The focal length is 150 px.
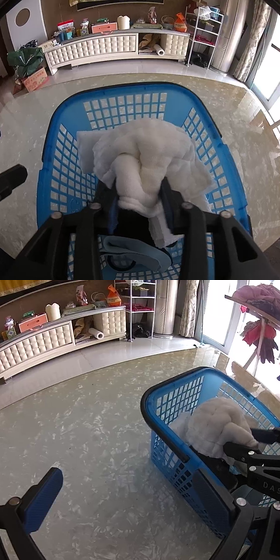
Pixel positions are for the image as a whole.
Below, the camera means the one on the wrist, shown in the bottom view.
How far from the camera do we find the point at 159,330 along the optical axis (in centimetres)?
164.1

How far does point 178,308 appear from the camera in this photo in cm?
155.9

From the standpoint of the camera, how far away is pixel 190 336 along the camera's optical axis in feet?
5.811

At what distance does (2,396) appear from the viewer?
0.914 m

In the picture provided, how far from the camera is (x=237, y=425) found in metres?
0.153

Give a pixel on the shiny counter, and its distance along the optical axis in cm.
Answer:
[49,431], 28.5 cm

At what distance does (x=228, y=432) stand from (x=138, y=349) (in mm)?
1469

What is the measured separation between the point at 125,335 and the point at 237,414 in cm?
167.0

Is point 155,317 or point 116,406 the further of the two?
point 155,317

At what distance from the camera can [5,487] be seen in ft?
0.627

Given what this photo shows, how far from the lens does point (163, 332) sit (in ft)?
5.455

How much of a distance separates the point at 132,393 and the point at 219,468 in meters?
0.267

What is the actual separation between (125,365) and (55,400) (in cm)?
23.7

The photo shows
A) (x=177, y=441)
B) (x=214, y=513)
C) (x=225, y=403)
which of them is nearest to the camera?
(x=214, y=513)

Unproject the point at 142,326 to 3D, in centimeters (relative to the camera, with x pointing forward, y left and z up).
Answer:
(158.7, -5.0, 111.6)

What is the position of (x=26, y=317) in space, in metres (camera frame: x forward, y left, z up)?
(0.799, 0.928, 0.888)

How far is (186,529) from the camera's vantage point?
0.187 meters

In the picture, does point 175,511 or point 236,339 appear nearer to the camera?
point 175,511
